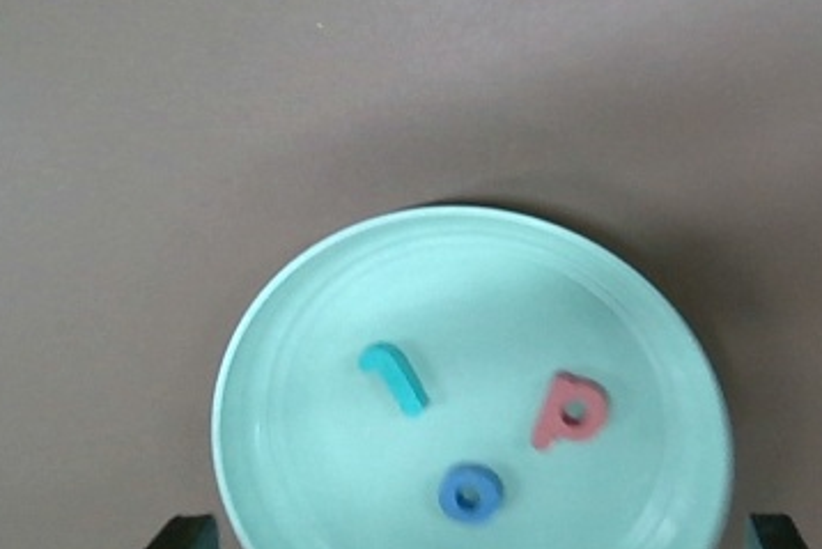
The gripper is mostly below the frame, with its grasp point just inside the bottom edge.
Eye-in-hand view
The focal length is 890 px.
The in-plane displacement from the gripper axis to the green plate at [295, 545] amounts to 9.0 centimeters to the left and 9.4 centimeters down.
